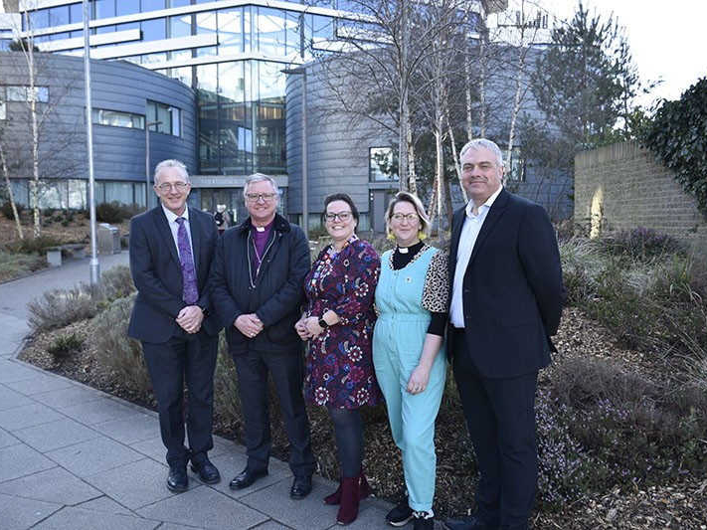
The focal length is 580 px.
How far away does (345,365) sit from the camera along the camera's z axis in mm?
3502

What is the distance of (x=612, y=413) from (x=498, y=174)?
5.95 ft

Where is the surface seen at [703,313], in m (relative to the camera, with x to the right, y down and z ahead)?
(3.10, 0.43, 5.16)

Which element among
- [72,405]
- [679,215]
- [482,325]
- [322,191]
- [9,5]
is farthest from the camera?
[9,5]

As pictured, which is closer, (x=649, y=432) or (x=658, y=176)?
(x=649, y=432)

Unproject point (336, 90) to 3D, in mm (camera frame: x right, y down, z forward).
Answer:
(-322, -3306, 10981)

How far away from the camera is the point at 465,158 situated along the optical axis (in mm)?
3106

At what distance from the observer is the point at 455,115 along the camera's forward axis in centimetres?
1856

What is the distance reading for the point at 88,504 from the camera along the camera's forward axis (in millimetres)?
3730

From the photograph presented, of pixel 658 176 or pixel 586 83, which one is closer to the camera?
pixel 658 176

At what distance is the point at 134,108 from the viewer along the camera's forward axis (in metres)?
40.8

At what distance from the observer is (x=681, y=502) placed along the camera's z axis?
3.21 meters

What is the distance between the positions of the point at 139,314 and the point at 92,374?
138 inches

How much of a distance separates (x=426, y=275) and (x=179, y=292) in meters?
1.83

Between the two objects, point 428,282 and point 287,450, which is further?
point 287,450

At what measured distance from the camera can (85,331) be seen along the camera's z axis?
8552 millimetres

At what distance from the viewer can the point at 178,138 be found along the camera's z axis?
1766 inches

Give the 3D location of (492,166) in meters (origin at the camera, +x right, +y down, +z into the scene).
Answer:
(0.73, -0.52, 3.04)

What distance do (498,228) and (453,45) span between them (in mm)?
9415

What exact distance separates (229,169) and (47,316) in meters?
38.3

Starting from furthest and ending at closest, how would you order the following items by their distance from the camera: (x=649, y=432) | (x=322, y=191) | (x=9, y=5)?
(x=9, y=5), (x=322, y=191), (x=649, y=432)

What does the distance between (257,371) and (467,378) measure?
154cm

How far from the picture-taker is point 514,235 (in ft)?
9.62
